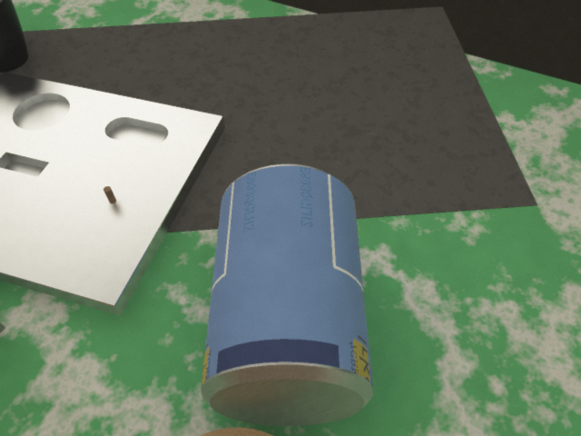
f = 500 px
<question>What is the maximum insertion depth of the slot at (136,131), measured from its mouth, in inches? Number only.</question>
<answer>0.3</answer>
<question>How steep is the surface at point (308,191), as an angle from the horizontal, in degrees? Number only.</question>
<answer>15</answer>
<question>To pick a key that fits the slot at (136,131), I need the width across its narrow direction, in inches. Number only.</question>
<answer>0.9</answer>
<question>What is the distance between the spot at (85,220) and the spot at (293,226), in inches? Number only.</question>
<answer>5.9</answer>
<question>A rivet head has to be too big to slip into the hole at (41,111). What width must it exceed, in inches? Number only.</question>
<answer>1.6</answer>
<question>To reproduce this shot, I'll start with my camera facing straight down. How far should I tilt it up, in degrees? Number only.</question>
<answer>37</answer>
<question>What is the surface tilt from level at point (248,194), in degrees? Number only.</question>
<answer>30</answer>
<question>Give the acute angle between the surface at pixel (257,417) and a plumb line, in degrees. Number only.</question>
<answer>0</answer>
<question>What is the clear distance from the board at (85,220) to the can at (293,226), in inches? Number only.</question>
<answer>1.8</answer>
